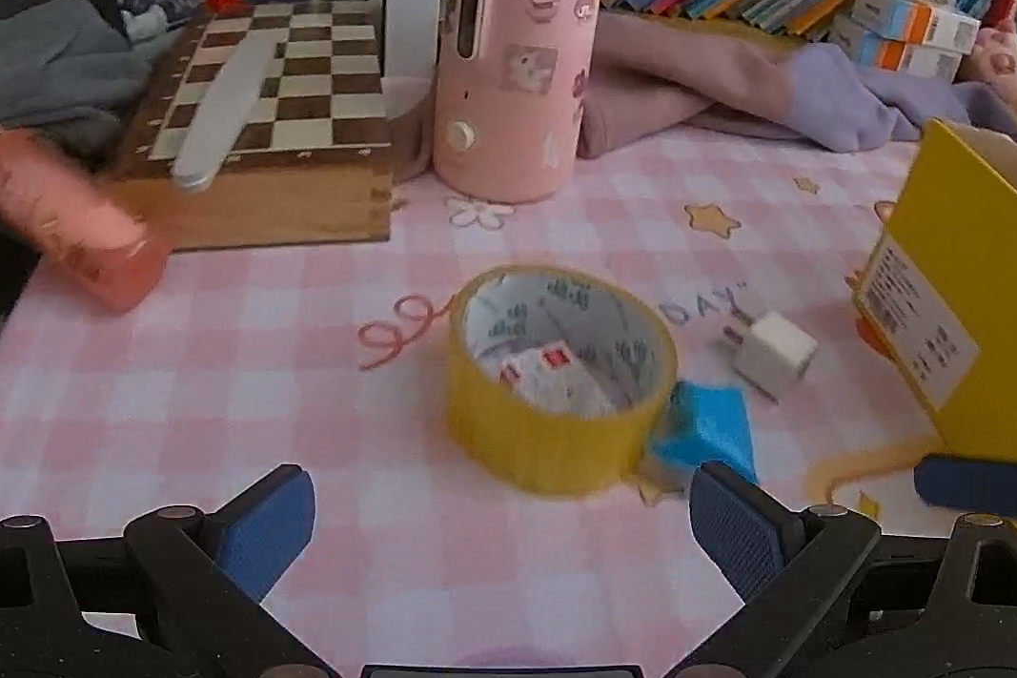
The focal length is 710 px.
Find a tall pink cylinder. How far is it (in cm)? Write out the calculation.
Location: (516, 49)
Opposite edges: (439, 40), (590, 61)
Size in pixels = sqrt((590 - 439)**2 + (61 - 40)**2) = 152 px
Actual size ~ 8.0 cm
Depth = focal length * actual size / size in pixels = 710 * 8.0 / 152 = 37.4 cm
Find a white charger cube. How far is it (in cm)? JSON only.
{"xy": [775, 353], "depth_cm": 29.7}
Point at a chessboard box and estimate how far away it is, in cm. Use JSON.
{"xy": [274, 121], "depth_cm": 35.5}
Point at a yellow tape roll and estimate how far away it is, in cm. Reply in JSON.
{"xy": [560, 382], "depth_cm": 28.0}
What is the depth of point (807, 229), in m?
0.423
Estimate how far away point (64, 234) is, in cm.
27.3
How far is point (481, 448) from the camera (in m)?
0.256
